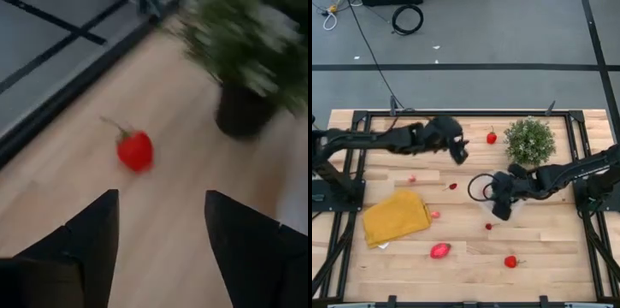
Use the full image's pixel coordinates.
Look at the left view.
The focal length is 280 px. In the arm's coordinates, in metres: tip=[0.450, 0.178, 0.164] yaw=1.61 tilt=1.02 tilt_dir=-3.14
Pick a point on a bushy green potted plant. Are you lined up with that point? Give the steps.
Bushy green potted plant: at (263, 59)
Spot straight below the gripper: (139, 296)
Offset right in the picture ≈ 0.091 m
Offset up in the picture ≈ 0.140 m
Picture right, in the arm's axes = (cos(yaw), sin(yaw)) = (cos(1.61), sin(1.61)) = (-0.039, 0.999)
Picture up, in the arm's axes = (-sin(yaw), cos(yaw)) = (-0.999, -0.039)
Move = offset right × picture right + offset up × picture up = 0.091 × (-0.039, 0.999) + 0.140 × (-0.999, -0.039) = (-0.143, 0.085) m
Goal = tip + move = (0.450, 0.178) + (-0.143, 0.085) = (0.307, 0.263) m
Length of the move = √((-0.143)² + 0.085²) = 0.166 m
Lined up (within 0.02 m)? 0.166 ≥ 0.02, so no
